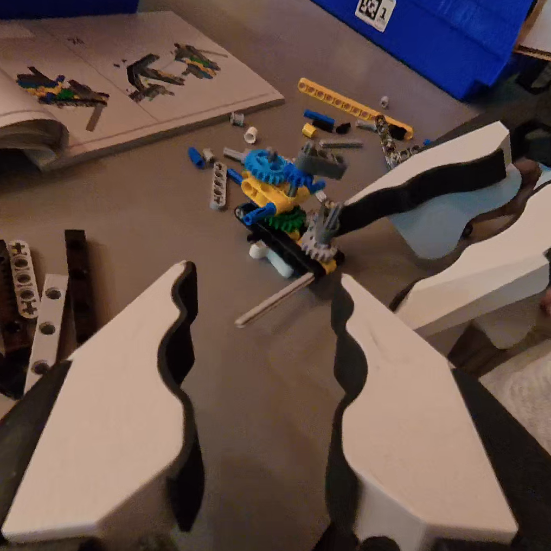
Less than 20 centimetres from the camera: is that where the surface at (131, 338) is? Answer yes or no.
yes
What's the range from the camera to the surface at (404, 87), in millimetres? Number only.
457
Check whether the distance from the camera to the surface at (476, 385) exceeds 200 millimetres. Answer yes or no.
no
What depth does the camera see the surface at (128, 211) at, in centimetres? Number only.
21.7
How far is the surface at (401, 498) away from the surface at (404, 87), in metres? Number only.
0.462
